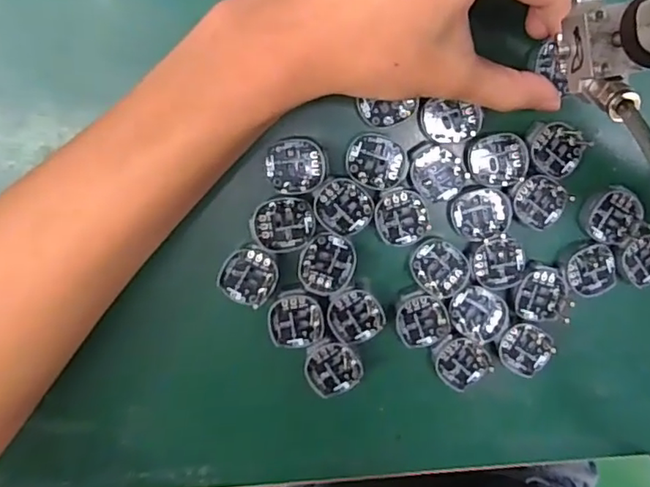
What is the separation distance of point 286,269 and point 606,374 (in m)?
0.17

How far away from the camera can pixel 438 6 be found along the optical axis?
0.20 meters

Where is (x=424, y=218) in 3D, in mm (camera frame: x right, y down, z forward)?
(48, -12, 270)

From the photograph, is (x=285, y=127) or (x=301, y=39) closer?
(x=301, y=39)

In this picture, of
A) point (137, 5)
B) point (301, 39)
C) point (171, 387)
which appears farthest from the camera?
point (171, 387)

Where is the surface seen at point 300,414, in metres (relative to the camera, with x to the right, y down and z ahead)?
(-0.010, 0.083, 0.300)

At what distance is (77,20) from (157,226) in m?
0.10

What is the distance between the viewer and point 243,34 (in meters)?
0.22

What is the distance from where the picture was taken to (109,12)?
259 millimetres

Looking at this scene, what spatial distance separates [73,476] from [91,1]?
0.719ft

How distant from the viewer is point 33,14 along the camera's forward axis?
0.26 meters

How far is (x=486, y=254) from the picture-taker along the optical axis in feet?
0.90

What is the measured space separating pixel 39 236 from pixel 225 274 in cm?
7.8

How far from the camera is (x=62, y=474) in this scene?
305mm

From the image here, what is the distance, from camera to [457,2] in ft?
0.67

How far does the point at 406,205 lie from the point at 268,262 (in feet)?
0.23

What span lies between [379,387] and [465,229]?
0.09 m

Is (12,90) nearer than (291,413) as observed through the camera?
Yes

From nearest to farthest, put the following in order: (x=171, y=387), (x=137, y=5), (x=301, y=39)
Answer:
(x=301, y=39) < (x=137, y=5) < (x=171, y=387)

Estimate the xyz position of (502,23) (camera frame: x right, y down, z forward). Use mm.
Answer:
(87, -108, 264)

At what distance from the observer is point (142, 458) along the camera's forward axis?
12.02 inches

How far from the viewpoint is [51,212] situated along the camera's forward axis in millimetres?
226

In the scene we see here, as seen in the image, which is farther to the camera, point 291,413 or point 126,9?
point 291,413
